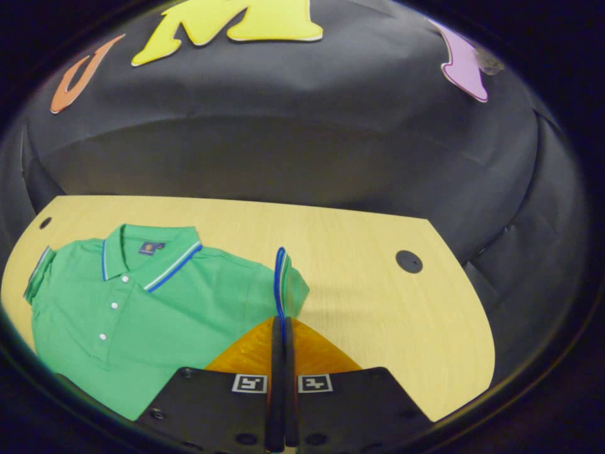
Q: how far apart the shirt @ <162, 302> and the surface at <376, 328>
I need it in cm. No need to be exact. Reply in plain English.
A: As the crow flies, the shirt @ <162, 302> to the surface at <376, 328> is 26 cm.
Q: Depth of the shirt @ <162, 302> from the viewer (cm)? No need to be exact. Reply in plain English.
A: The z-distance from the camera to the shirt @ <162, 302> is 18 cm.
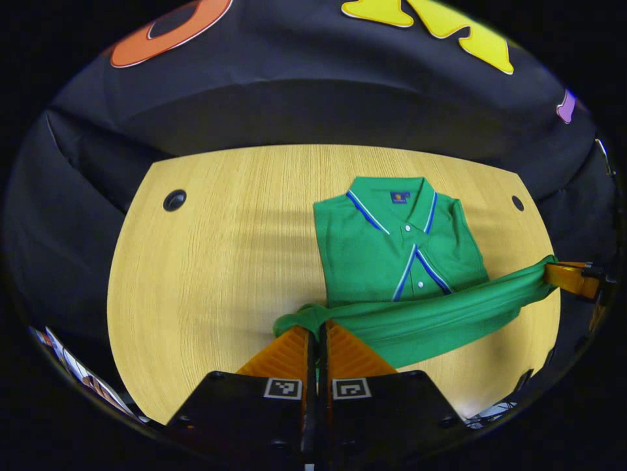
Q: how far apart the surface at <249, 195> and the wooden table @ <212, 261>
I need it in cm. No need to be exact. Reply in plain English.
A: As the crow flies, the surface at <249, 195> to the wooden table @ <212, 261> is 15 cm.
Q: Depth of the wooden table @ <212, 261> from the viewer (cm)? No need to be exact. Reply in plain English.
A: The z-distance from the camera to the wooden table @ <212, 261> is 30 cm.
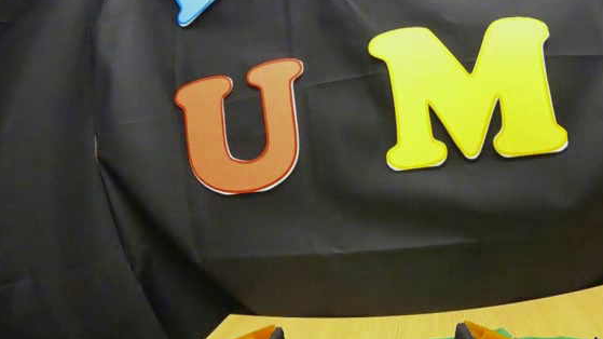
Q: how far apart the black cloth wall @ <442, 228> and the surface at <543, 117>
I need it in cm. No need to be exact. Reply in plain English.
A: As the crow flies, the black cloth wall @ <442, 228> to the surface at <543, 117> is 31 cm.
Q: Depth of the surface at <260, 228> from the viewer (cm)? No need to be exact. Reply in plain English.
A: The z-distance from the camera to the surface at <260, 228> is 70 cm.
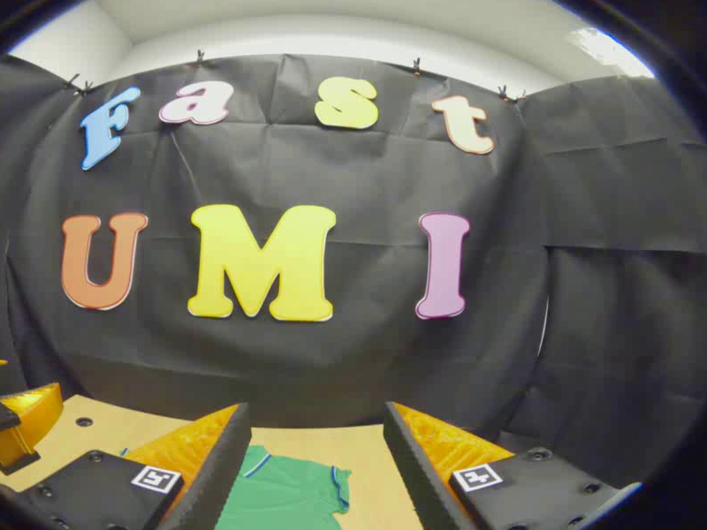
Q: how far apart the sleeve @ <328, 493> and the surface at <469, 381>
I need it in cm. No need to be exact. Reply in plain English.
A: As the crow flies, the sleeve @ <328, 493> to the surface at <469, 381> is 55 cm.
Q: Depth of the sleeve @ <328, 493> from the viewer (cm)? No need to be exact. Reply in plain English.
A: The z-distance from the camera to the sleeve @ <328, 493> is 38 cm.
